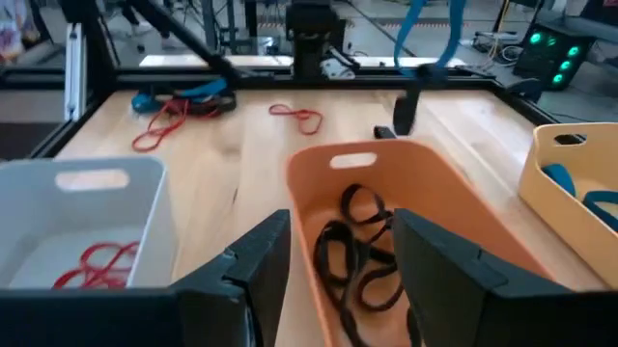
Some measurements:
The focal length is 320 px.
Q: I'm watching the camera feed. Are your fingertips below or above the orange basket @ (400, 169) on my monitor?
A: Below
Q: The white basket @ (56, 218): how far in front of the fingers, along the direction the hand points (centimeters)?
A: 15.4 centimeters
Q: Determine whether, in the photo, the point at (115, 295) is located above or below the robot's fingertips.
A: Below
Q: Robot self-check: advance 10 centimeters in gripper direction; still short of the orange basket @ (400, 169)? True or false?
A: True
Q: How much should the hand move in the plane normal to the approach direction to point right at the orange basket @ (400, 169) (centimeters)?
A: Right by 8.2 centimeters; down by 5.3 centimeters
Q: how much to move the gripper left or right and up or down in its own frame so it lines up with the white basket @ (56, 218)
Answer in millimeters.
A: Left by 239 millimeters; down by 83 millimeters
